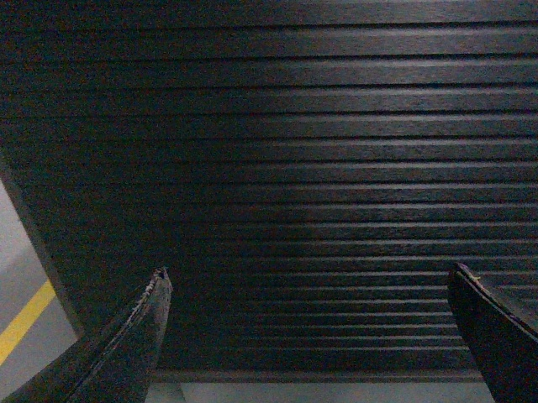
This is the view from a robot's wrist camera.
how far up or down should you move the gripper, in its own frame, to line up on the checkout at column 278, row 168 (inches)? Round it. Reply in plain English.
You'd move 2 in down.
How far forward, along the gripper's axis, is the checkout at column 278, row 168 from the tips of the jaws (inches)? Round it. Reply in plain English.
8 in more.
